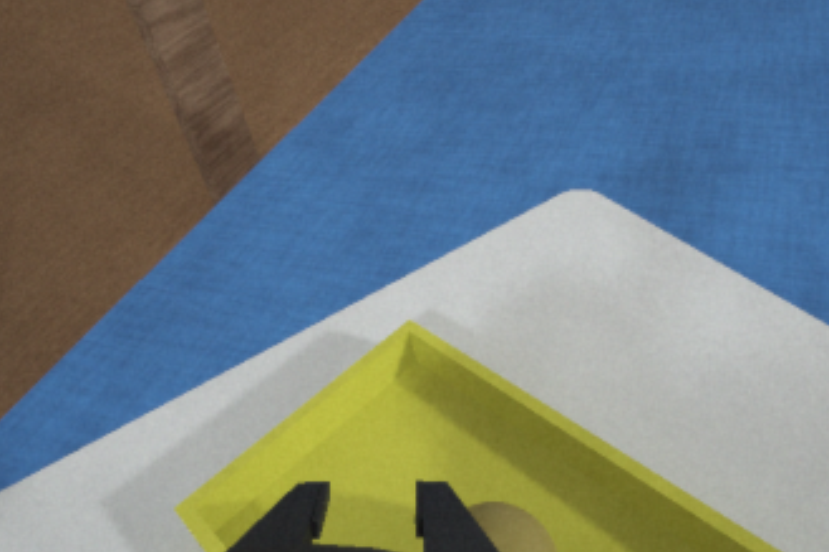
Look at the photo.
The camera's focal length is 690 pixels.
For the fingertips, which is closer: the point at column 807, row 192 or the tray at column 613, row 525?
the tray

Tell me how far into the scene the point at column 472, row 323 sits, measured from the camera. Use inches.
12.9 inches

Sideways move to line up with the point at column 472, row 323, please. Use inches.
1.4 inches right

